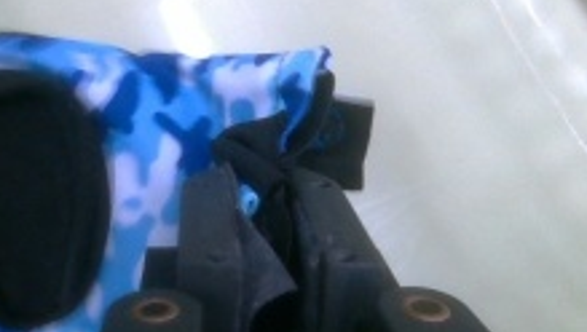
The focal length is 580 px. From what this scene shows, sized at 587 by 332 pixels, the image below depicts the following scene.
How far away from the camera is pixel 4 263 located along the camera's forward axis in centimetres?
9.3

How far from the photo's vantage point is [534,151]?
7.14 inches

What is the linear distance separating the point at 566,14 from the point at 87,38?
0.147 metres

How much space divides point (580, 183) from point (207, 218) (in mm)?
137

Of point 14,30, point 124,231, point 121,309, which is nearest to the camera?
point 121,309

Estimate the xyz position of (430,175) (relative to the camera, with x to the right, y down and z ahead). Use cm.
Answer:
(3.8, 0.3, 17.4)

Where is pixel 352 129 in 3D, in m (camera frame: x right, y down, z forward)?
(0.009, -0.006, 0.099)

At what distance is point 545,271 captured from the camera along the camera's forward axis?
0.172 metres

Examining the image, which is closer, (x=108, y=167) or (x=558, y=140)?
(x=108, y=167)

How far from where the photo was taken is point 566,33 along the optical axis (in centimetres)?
19.3

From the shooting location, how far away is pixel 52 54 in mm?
94

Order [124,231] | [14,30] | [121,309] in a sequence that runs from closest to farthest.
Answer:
[121,309]
[124,231]
[14,30]

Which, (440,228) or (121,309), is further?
(440,228)

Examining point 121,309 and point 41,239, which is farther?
point 41,239

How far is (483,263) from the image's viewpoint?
17.0cm

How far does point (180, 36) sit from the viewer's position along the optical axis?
0.172 metres

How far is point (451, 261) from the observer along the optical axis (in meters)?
0.168

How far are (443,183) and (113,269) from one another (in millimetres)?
110

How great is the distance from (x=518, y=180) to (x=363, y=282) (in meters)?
0.118

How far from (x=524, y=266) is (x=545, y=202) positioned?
0.066 ft

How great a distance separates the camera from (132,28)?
171mm

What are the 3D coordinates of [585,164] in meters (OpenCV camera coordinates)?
(0.082, 0.000, 0.183)

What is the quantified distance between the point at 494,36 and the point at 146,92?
0.429ft
